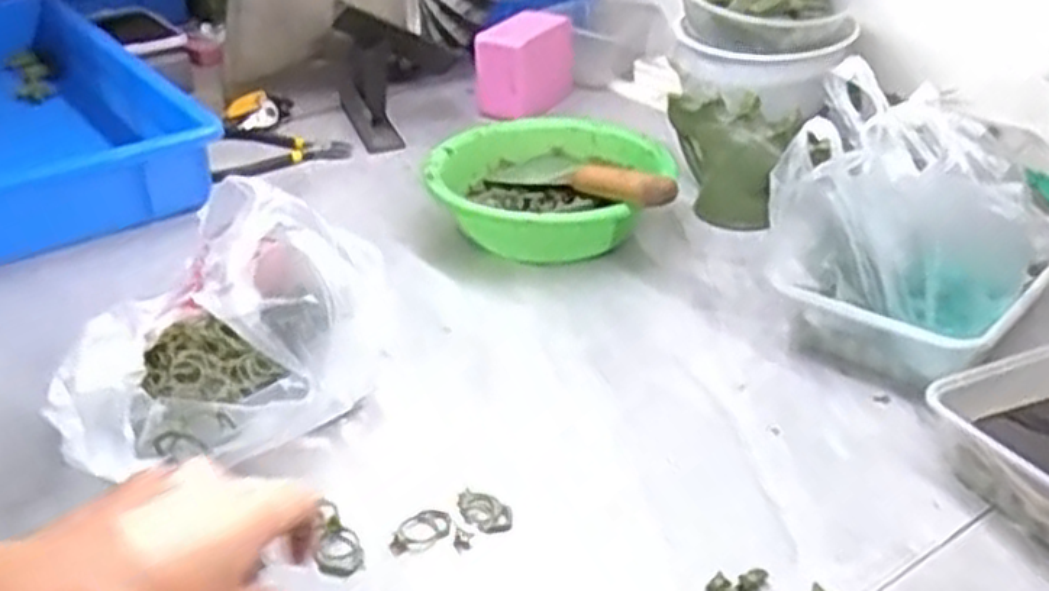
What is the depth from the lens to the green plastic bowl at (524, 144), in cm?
87.6
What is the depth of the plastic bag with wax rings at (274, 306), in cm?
65.0
